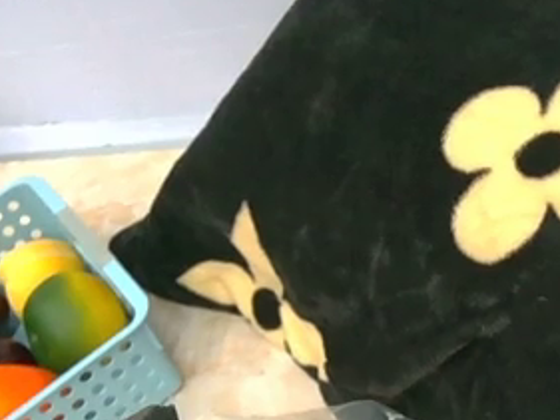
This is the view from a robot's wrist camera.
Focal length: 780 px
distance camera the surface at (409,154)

About 38.6 cm

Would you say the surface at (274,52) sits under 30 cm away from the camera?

No

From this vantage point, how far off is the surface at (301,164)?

About 44.7 cm

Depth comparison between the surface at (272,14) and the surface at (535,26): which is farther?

The surface at (272,14)

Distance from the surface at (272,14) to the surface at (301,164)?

About 27.5 cm

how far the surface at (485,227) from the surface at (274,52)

About 20.1 cm

